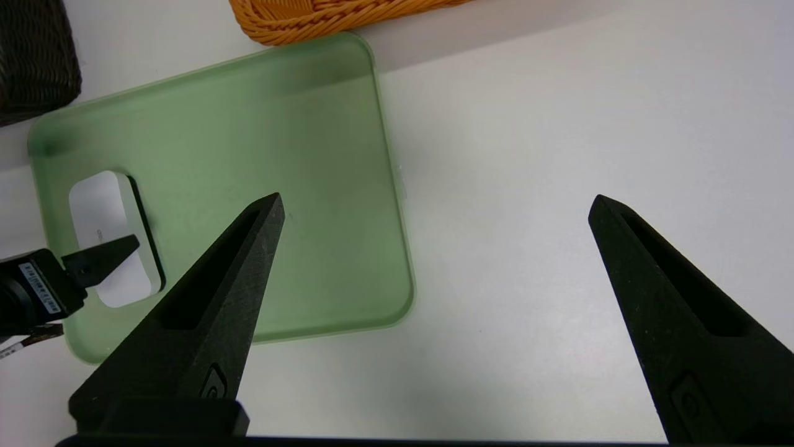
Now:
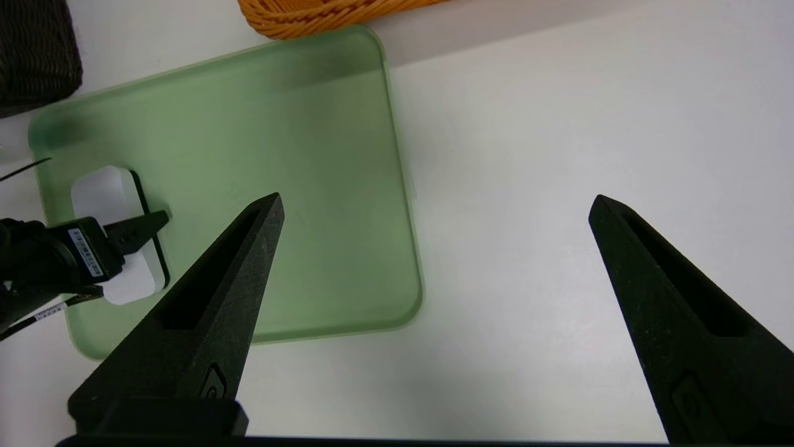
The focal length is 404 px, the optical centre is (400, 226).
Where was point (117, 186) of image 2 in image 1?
[114, 191]
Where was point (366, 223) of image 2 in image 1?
[358, 225]
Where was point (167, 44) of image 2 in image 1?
[164, 53]
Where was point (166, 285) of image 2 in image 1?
[163, 288]
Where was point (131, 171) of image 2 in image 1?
[129, 176]
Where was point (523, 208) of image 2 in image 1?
[511, 208]
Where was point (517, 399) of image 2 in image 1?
[508, 398]
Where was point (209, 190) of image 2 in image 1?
[205, 194]
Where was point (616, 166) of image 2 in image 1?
[600, 166]
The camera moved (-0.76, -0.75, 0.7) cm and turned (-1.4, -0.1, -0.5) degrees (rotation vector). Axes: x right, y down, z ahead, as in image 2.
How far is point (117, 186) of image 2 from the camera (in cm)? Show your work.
Match in image 1: (114, 191)
Lens distortion: small
Without the rotation = (114, 191) rotated by (1.4, 0.1, 0.5) degrees = (115, 179)
Parallax in y = 179 − 186 = -7 px, too small to triangulate
Estimated depth ≈ 37.7 cm
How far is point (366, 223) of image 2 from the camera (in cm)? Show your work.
Match in image 1: (358, 225)
Lens distortion: small
Without the rotation = (358, 225) rotated by (1.4, 0.1, 0.5) degrees = (359, 215)
Parallax in y = 215 − 223 = -8 px, too small to triangulate
Estimated depth ≈ 36.3 cm
